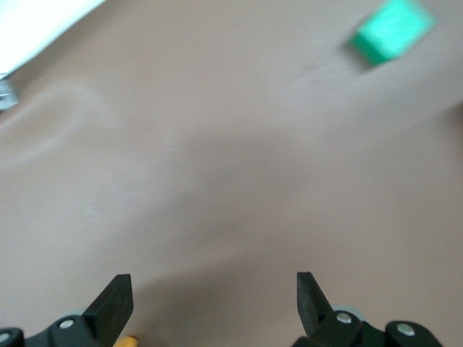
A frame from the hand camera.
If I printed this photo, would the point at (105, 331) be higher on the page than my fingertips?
no
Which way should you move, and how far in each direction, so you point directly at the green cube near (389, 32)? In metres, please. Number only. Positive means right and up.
(0.177, 0.193)
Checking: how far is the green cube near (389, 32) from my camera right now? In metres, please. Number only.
0.292
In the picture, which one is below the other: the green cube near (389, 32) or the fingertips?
the fingertips
